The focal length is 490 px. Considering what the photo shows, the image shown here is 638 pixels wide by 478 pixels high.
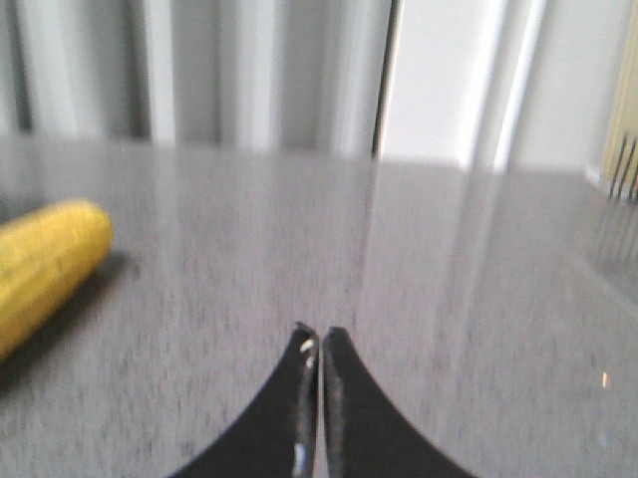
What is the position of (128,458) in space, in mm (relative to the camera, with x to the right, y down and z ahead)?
(-78, 92, 196)

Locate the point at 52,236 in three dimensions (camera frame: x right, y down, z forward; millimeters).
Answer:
(-151, 4, 274)

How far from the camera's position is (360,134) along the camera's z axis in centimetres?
69.9

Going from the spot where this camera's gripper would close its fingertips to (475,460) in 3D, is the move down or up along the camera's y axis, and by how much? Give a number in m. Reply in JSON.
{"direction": "down", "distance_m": 0.069}

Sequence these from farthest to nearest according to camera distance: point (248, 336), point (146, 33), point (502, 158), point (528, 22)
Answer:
1. point (502, 158)
2. point (528, 22)
3. point (146, 33)
4. point (248, 336)

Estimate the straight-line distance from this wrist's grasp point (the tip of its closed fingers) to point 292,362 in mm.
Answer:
24

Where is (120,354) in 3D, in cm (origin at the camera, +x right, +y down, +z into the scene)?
(-10.5, 6.5, 25.4)

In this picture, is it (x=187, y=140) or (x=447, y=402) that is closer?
(x=447, y=402)

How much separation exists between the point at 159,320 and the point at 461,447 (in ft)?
0.573

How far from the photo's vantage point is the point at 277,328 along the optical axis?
0.288 metres

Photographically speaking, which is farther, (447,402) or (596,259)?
(596,259)

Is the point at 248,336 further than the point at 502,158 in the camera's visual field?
No

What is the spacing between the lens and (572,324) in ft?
1.068

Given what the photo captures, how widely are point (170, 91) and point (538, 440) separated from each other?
1.891ft

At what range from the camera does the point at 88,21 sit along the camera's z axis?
595 millimetres

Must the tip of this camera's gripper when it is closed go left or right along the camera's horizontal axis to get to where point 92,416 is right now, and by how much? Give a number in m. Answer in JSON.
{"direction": "left", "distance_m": 0.101}

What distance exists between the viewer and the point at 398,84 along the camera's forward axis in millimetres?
672

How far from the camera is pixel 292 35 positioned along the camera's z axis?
24.91 inches

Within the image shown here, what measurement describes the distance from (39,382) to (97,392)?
0.028m

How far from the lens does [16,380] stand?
0.753ft

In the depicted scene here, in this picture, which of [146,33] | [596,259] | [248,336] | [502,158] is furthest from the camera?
[502,158]

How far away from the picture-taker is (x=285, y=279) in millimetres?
344

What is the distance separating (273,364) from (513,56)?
1.907ft

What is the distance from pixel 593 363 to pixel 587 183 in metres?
0.449

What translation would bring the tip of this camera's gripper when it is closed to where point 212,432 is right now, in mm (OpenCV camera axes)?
(-48, 57, 95)

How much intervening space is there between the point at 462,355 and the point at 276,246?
17.2 centimetres

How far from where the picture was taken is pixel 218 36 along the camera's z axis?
630 millimetres
